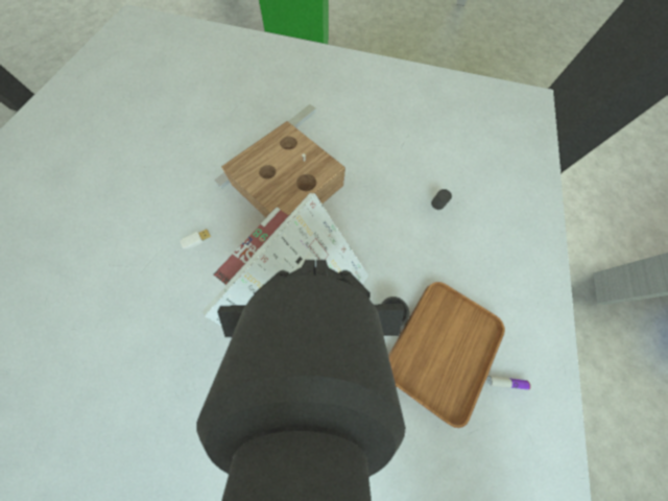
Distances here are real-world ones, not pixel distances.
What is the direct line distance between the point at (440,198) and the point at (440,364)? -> 8.6 inches.
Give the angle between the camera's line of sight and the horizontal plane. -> 69°.
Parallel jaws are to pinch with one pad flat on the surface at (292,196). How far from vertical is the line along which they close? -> 0°.
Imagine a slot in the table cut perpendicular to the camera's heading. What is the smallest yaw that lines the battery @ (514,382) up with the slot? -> 6°.
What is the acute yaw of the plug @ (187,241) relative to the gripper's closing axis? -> 31°.
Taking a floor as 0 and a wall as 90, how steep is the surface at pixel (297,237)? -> 53°.
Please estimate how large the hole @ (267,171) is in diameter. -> 0.9 inches.
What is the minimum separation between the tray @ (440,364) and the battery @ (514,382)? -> 0.2 inches.
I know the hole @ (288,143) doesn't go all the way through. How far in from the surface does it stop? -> 0.8 inches.
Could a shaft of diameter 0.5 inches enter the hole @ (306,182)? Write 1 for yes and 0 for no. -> 1
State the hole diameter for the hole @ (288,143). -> 1.0 inches.
